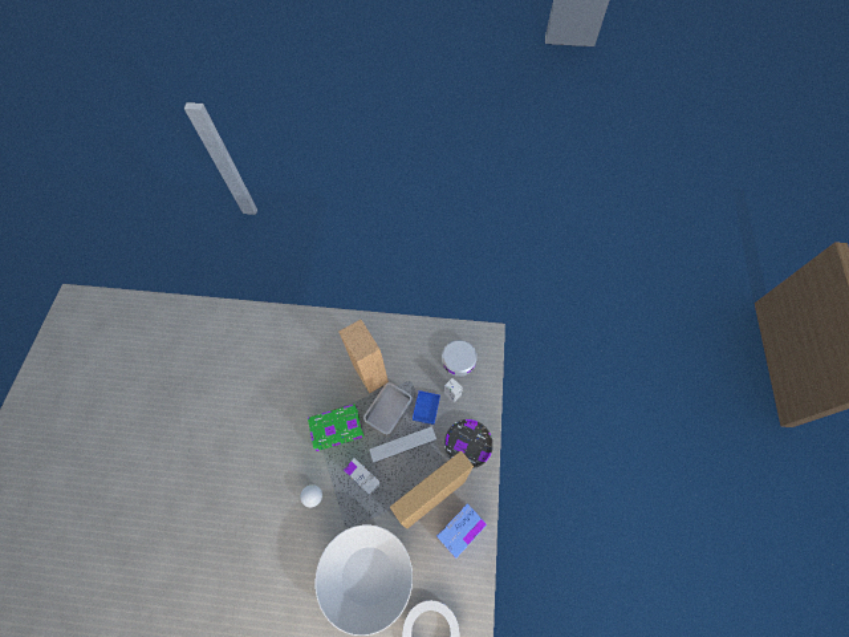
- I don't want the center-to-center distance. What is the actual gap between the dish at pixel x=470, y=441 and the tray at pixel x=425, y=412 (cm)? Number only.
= 3.6
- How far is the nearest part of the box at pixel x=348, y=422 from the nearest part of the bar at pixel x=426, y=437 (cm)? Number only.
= 3.3
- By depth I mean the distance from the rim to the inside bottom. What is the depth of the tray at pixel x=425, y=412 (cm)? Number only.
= 1.2
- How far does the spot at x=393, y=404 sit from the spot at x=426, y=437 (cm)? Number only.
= 11.2
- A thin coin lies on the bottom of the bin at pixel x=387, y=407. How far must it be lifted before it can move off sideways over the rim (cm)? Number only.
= 2.7
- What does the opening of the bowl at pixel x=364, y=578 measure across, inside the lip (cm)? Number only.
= 18.4
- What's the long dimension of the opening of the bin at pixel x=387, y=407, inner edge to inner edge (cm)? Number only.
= 9.9
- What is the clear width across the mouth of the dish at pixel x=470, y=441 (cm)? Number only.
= 10.4
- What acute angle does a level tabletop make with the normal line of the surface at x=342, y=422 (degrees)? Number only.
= 90
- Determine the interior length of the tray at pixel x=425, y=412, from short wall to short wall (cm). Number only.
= 6.7
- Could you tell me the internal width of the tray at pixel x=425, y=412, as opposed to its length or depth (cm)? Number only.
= 4.9
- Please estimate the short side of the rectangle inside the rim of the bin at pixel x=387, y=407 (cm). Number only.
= 6.5
